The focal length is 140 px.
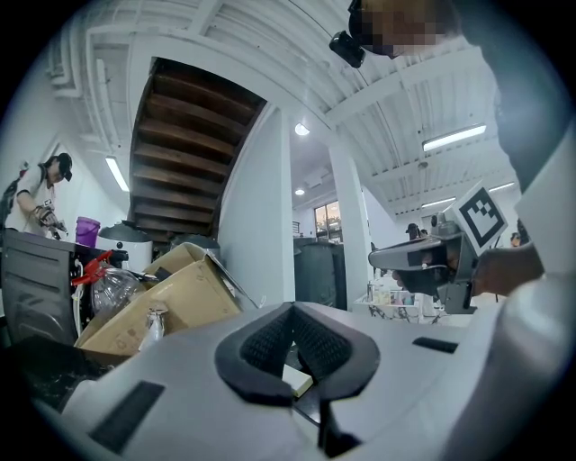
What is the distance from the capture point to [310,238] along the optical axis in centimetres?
106.7

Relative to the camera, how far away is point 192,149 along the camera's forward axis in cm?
125.6

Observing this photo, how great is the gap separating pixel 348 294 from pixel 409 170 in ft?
9.24

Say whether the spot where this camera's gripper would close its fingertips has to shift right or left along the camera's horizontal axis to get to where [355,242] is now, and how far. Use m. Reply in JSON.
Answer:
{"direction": "right", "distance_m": 0.675}

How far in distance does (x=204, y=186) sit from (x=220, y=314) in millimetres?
1803

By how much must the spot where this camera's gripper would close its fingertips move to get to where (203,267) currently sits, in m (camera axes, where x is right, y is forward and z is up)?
(-0.226, 0.197, -0.037)

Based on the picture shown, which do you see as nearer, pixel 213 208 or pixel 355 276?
pixel 355 276

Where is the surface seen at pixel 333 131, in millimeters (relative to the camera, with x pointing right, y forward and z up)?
(548, 1419, 1265)

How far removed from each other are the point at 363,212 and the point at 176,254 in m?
1.65

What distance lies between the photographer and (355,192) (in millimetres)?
1367

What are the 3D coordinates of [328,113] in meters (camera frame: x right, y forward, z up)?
(0.495, 1.349, 1.489)

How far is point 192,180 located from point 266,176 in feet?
3.84

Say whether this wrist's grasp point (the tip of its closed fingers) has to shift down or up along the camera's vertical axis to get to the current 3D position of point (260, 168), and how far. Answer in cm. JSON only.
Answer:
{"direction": "up", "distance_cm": 67.0}

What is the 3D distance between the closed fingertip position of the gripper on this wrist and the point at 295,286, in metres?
1.04

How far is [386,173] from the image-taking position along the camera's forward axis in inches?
95.68

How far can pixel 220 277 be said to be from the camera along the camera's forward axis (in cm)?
35.6

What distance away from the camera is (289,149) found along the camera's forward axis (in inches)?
41.80

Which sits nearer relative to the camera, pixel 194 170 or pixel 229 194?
pixel 194 170

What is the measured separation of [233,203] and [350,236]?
1.51 meters

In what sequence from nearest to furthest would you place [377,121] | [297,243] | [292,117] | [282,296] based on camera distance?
[282,296] → [297,243] → [292,117] → [377,121]

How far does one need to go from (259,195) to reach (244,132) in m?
0.90

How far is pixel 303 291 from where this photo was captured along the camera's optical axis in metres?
1.01

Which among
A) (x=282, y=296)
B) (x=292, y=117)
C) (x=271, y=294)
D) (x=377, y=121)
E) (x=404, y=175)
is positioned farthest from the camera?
(x=404, y=175)

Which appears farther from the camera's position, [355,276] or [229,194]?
[229,194]

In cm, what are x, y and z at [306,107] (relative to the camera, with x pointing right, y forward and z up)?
(17.8, 111.8, 130.5)

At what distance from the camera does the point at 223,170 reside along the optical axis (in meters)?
1.57

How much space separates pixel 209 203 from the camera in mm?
1824
